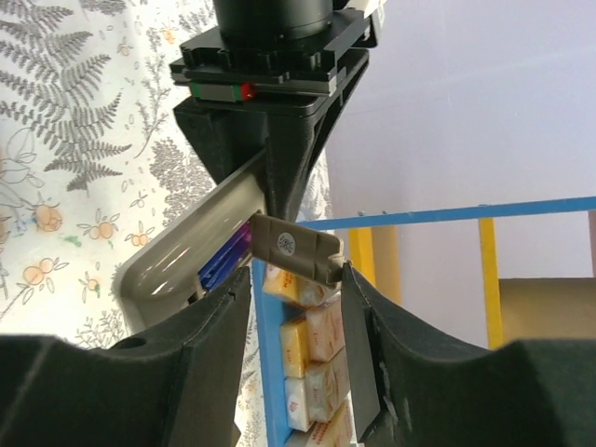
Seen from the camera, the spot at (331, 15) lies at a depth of 17.3 centimetres.
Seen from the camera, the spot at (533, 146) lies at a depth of 60.5 centimetres.
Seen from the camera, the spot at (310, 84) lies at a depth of 14.7 centimetres.
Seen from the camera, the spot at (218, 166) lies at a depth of 19.1 centimetres.
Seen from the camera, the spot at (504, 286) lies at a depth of 41.4 centimetres.
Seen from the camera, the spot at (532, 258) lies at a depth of 62.3 centimetres.
